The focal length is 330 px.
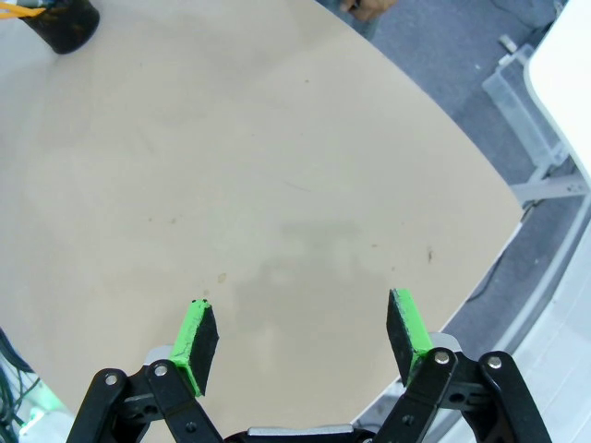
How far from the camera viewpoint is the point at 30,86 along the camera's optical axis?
0.319 m

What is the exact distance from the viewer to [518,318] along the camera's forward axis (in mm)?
1279

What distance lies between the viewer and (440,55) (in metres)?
1.268

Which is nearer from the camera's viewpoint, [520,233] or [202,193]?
[202,193]

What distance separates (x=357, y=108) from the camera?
34.9cm

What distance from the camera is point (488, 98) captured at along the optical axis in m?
1.290

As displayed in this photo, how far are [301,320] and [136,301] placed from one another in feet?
0.589

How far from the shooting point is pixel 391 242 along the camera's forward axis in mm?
349

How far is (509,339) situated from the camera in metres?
1.266

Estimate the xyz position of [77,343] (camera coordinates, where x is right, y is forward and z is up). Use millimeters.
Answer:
(-259, 321, -137)

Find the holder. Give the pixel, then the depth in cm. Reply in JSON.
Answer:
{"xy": [64, 22], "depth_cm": 27.1}

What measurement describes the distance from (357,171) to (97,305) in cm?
32.5

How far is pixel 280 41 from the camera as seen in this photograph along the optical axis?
344mm

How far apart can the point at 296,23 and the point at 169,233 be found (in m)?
0.281

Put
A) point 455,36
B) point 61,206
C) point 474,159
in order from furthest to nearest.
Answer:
point 455,36
point 474,159
point 61,206

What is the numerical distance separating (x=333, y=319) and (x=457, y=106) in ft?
4.266

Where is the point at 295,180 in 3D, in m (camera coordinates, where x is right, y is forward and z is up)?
(-0.001, 0.343, 0.049)

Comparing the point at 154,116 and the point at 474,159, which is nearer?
the point at 154,116
